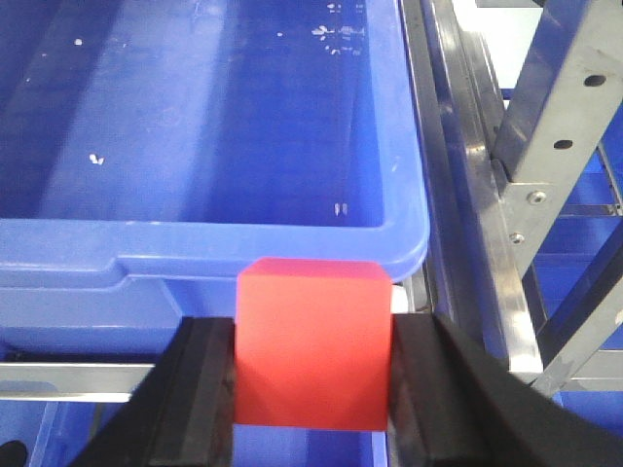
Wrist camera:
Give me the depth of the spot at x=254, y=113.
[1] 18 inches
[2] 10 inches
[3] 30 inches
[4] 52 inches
1

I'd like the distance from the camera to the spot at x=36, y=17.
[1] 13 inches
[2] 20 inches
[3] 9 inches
2

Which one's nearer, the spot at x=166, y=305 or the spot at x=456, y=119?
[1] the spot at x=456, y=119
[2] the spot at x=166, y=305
2

